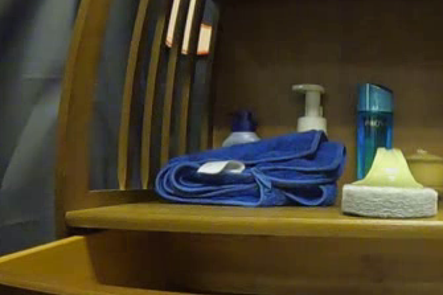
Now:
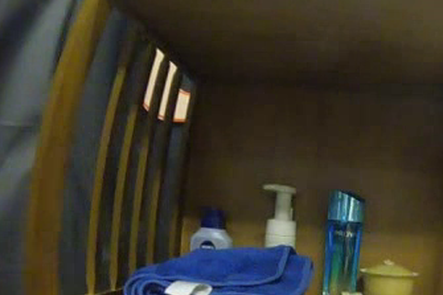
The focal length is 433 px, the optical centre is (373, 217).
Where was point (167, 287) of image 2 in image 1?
[199, 168]
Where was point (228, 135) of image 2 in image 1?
[253, 50]
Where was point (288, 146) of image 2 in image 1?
[314, 54]
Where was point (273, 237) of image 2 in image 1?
[304, 129]
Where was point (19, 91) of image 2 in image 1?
[41, 45]
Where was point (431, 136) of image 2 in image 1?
out of view
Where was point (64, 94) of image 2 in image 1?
out of view
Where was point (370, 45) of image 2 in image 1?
out of view
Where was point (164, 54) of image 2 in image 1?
out of view
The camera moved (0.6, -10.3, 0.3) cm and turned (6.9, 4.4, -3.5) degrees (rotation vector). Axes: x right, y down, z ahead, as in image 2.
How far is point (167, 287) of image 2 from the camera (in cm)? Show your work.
Match in image 1: (199, 168)
Lens distortion: too large to triangulate
Depth: about 40.2 cm
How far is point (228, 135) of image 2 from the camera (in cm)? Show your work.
Match in image 1: (253, 50)
Lens distortion: too large to triangulate
Depth: about 67.6 cm
